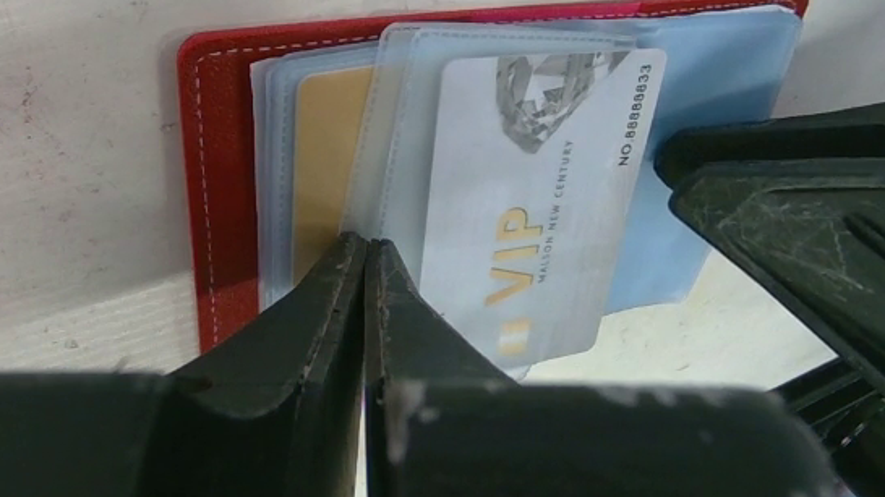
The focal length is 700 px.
In camera coordinates, the white VIP card at <542, 114> has a depth of 0.151 m.
To grasp the gold card at <333, 93>, the gripper must open about 0.012 m.
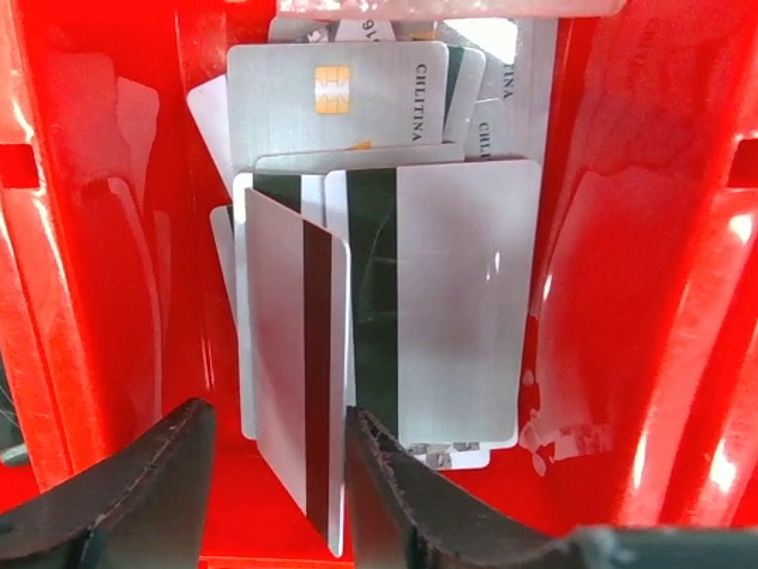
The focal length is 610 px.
In camera coordinates, the white VIP card at <338, 95> has a depth of 0.151 m.
To grasp the white VIP card at <338, 95>, the gripper must open about 0.025 m.
